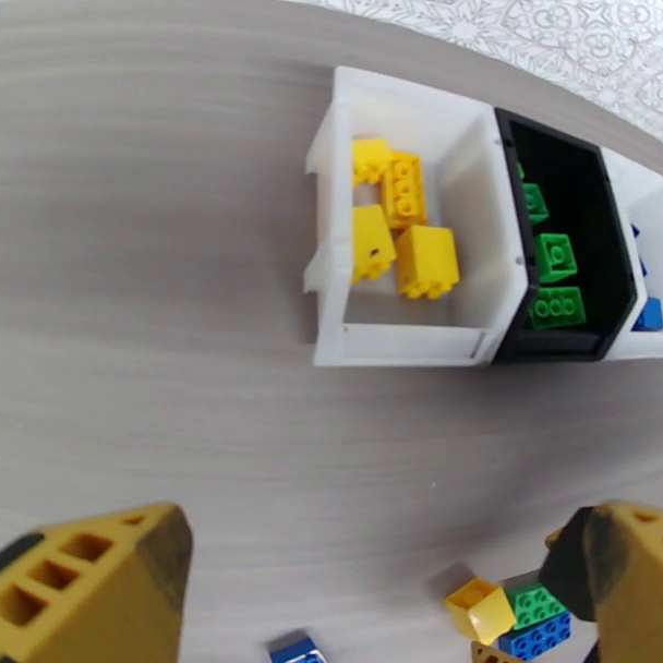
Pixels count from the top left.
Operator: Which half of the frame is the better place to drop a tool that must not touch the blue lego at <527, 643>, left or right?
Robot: left
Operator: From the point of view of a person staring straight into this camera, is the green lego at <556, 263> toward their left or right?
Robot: left
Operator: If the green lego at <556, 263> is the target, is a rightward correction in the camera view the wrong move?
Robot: no
